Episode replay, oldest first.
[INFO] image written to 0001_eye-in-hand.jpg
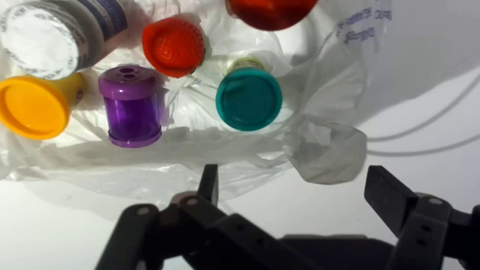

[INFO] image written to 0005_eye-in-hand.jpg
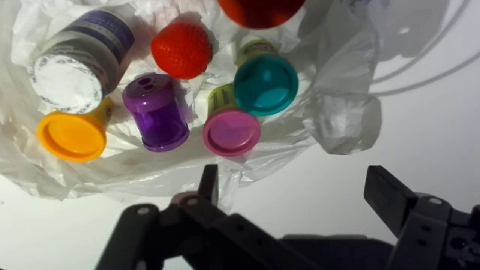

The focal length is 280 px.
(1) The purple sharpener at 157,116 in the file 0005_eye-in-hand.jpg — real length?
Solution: My estimate is 7.1 cm.
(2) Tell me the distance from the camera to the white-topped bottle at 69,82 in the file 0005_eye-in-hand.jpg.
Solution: I'd say 16.2 cm.
